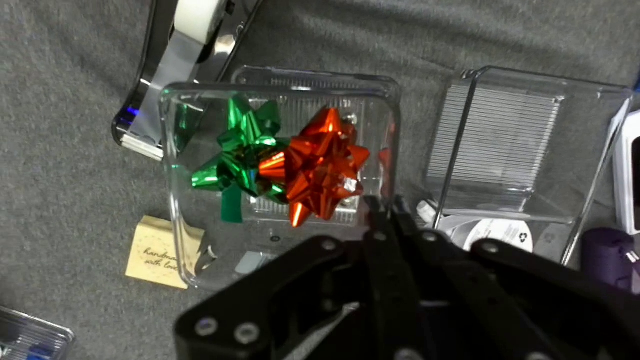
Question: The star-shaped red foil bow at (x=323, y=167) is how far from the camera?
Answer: 17cm

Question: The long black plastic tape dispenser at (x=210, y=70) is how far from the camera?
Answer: 24cm

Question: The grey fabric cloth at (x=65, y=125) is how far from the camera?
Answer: 29cm

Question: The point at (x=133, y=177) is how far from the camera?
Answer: 31cm

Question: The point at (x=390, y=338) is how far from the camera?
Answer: 7cm

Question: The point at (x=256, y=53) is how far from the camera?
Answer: 28cm

